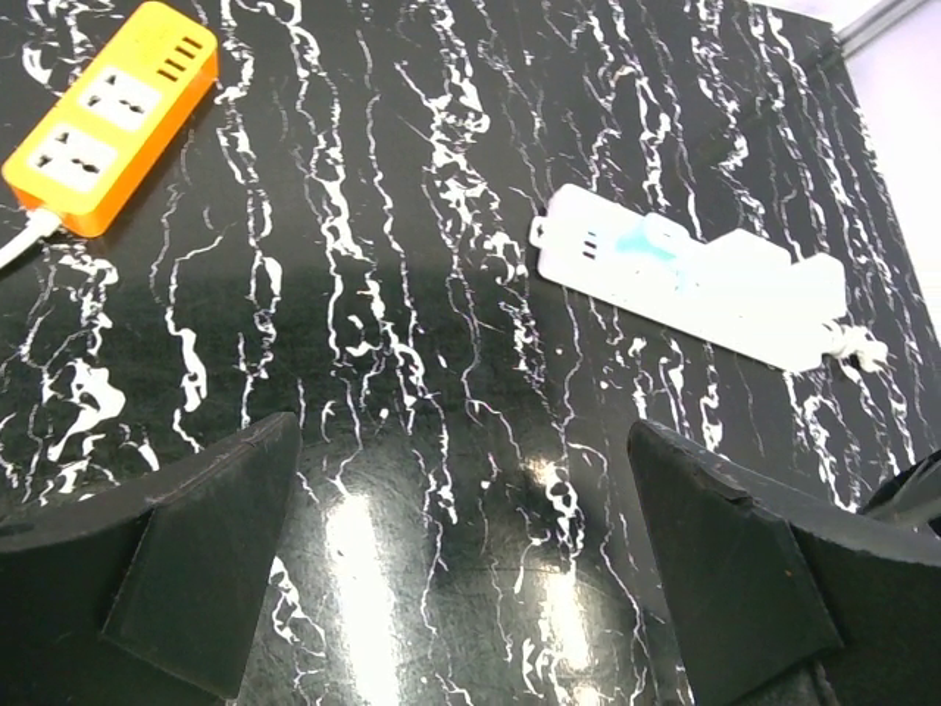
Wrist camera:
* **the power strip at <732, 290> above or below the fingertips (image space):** Above
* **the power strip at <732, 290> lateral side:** Right
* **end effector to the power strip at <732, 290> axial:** 25.1 centimetres
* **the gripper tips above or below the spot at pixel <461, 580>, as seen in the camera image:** Above
